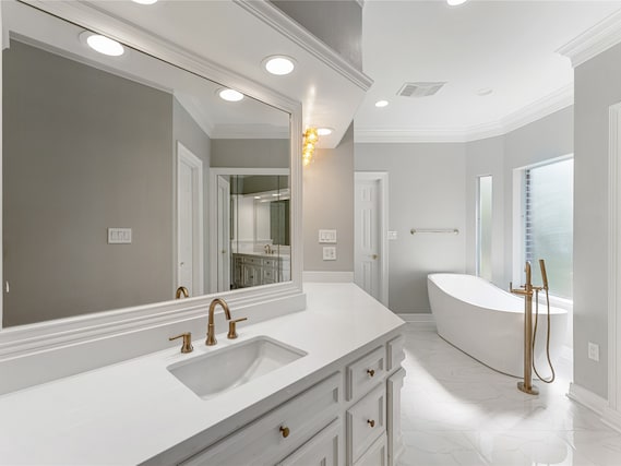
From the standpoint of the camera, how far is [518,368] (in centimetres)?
261

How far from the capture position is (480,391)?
2404 mm

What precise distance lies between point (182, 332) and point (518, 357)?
276cm

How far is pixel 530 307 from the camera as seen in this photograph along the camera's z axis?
8.14 ft

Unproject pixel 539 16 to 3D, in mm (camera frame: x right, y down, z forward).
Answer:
(1452, -1376, 1967)

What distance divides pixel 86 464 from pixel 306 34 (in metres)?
1.41

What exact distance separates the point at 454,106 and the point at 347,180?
1788mm

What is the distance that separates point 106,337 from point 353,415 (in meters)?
0.89

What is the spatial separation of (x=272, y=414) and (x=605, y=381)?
2.48 metres

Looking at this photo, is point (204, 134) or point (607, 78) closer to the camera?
point (204, 134)

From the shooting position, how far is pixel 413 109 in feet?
11.3

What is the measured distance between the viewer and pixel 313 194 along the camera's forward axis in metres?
2.58

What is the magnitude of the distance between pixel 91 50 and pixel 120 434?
1.11 m

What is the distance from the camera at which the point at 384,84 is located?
282cm

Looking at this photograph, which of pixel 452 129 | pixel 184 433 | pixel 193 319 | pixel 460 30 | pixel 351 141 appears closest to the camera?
pixel 184 433

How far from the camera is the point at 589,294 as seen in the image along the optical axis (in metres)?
2.18

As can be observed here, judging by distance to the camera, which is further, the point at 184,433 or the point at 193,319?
the point at 193,319

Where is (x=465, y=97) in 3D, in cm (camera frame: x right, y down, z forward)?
(160, -141, 317)

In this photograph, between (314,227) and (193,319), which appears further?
(314,227)

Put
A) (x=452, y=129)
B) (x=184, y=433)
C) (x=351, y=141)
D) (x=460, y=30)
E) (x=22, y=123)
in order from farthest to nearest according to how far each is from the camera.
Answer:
1. (x=452, y=129)
2. (x=351, y=141)
3. (x=460, y=30)
4. (x=22, y=123)
5. (x=184, y=433)

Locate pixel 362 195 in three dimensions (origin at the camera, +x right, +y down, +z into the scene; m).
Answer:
(0.72, -0.52, 4.23)

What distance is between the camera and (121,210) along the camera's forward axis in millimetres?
1014

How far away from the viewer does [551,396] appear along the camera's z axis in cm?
235
